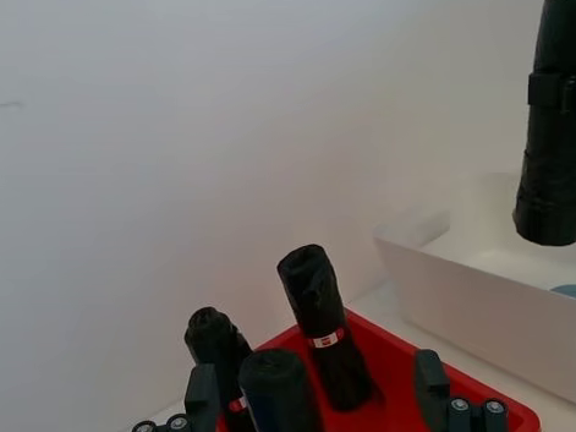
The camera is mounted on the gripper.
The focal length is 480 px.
> Based on this photo, what's the distance between the black roll seen at (280, 413) and the white box seen at (514, 344) (cm)?
24.0
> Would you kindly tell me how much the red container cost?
I'm sorry, but the photo can't show what the red container cost.
> Tell me how far it is between the spot at (560, 56) and the spot at (165, 54). Give it in cm.
34.8
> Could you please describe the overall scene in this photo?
Several black, roll-shaped objects stand in a red container in front of a plain, pale wall, and another dark cylindrical object hangs at the upper right. A white container sits at the right, with a bit of something blue inside it. Dark gripper fingers are visible along the bottom edge.
> Between the spot at (568, 345) and the spot at (568, 75), which is further from where the shot was taken?
spot at (568, 345)
> Which is nearer to the camera, would you say: the white box seen at (514, 344) or the black roll seen at (280, 413)?
black roll
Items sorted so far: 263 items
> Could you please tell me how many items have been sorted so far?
So far, 263 items have been sorted.
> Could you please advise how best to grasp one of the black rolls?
Gently, around its middle.
